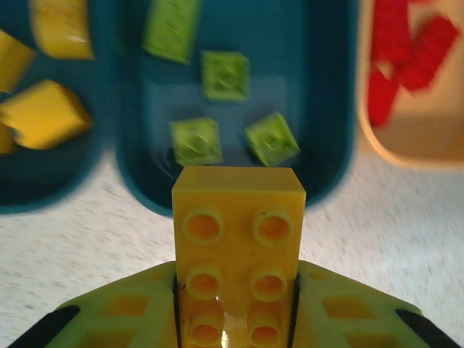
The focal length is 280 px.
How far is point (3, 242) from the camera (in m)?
0.22
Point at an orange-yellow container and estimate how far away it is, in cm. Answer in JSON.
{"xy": [423, 135], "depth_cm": 27.8}
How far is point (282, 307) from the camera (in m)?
0.08
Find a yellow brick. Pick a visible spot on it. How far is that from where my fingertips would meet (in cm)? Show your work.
Where the fingertips would meet: at (235, 277), depth ≈ 9.3 cm
Yellow brick: at (239, 215), depth ≈ 7.1 cm
Forward = object depth − fingertip depth = 7.1 − 9.3 = -2.2 cm
Right of the fingertips ≈ 0.1 cm
Down from the fingertips ≈ -2.4 cm
Straight-line distance = √(forward² + right² + down²) = √((-2.2)² + 0.1² + (-2.4)²) = 3.3 cm
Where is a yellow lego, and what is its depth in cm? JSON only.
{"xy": [46, 115], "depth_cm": 19.2}
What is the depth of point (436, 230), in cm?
29.1
